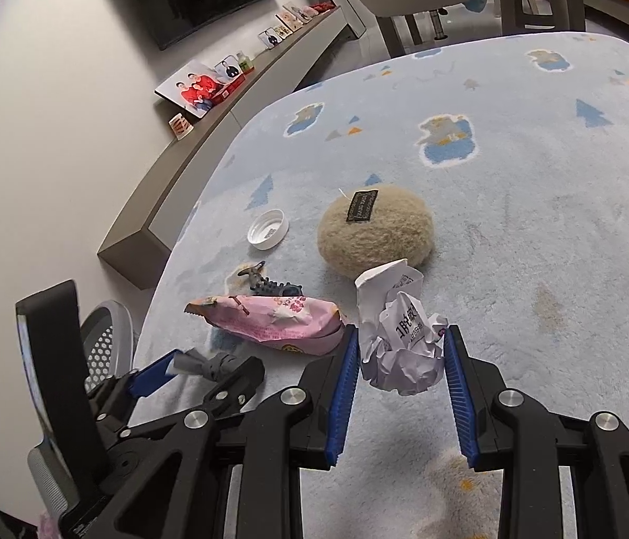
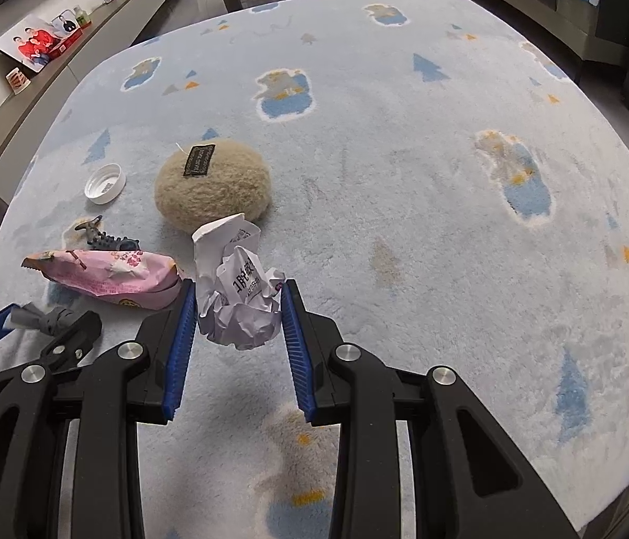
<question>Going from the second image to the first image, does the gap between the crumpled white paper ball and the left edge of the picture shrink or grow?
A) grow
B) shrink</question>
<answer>A) grow</answer>
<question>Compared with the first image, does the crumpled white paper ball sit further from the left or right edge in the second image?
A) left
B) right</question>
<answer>B) right</answer>
